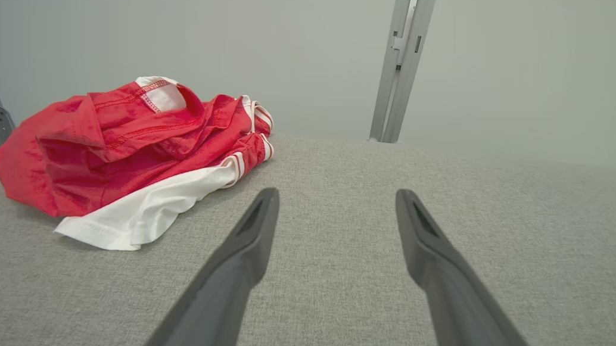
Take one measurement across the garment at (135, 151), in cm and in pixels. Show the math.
Actual span ~ 13.4 cm
Endpoints: (95, 92), (179, 214)
Apparent span = sqrt((179 - 95)**2 + (214 - 92)**2) = 148 px
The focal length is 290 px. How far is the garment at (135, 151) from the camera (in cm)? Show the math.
Distance from the camera = focal length * actual span / apparent span = 290 * 13.4 / 148 = 26.3 cm
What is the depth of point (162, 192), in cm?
24.0
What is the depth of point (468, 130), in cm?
76.0
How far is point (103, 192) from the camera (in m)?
0.238
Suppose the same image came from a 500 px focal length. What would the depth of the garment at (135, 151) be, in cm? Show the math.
Distance from the camera = focal length * actual span / apparent span = 500 * 13.4 / 148 = 45.3 cm
